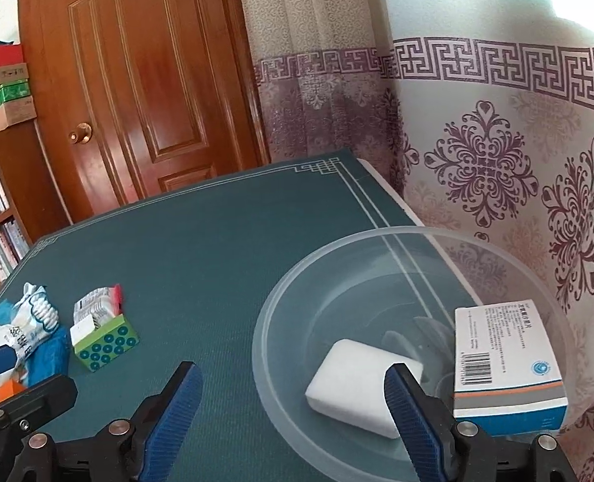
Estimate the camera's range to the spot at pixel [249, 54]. About 0.772 m.
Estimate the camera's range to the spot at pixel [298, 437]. About 0.127 m.
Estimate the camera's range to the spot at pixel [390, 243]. About 0.267 m.
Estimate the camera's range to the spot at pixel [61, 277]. About 0.382 m.
